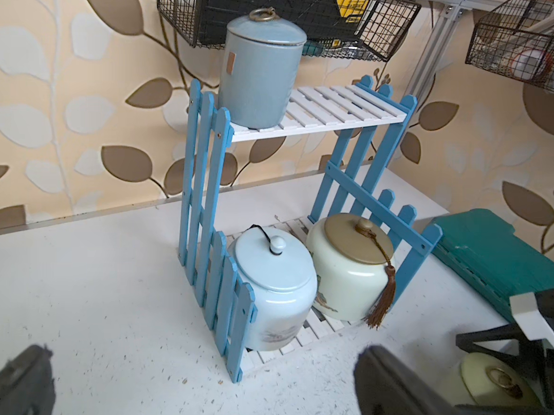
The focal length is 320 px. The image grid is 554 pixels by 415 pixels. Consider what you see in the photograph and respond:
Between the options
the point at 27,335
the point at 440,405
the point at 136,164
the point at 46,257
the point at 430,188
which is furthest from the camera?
the point at 430,188

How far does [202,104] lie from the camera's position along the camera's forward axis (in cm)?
34.3

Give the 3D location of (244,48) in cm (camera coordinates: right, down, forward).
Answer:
(-3.2, -14.0, 28.7)

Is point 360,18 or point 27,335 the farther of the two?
point 360,18

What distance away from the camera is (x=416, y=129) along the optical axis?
985 millimetres

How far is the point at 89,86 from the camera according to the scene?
441 mm

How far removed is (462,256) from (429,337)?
0.619 feet

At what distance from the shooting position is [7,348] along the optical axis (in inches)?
13.63

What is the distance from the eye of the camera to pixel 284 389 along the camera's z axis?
1.419ft

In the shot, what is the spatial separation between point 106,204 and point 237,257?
34.9cm

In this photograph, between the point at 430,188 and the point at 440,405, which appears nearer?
the point at 440,405

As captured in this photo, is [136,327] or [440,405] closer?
[440,405]

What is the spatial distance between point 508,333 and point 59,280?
597 mm

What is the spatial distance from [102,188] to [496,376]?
61.9 centimetres

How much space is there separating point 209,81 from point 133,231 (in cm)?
29.8

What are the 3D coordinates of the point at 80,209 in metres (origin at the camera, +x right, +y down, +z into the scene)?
(-0.380, 0.005, 0.551)

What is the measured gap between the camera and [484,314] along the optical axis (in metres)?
0.64

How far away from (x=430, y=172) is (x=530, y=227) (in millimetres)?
233

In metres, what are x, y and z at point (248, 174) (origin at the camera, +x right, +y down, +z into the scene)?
(-0.075, -0.078, 0.773)

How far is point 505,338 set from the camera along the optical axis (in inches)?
18.42

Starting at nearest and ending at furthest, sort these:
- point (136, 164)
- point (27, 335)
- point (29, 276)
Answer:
point (27, 335) < point (29, 276) < point (136, 164)

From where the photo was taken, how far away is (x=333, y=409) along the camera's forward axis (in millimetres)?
436

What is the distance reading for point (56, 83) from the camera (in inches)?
16.14
